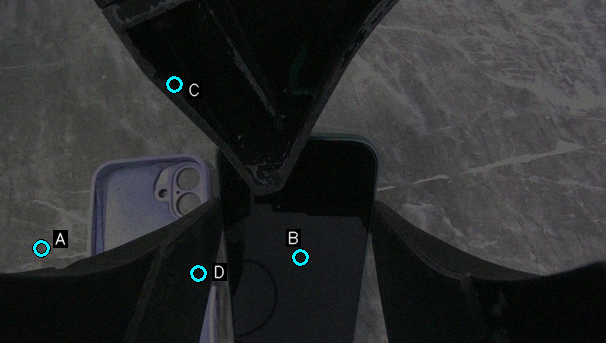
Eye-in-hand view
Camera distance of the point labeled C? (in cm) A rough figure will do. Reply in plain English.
8 cm from the camera.
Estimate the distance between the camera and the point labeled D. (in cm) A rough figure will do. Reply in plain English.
Its depth is about 11 cm.
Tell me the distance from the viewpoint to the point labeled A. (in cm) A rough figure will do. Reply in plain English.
The depth is 20 cm.
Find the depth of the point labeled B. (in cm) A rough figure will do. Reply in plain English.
About 15 cm.
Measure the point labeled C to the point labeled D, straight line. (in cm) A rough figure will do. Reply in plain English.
Approximately 7 cm.
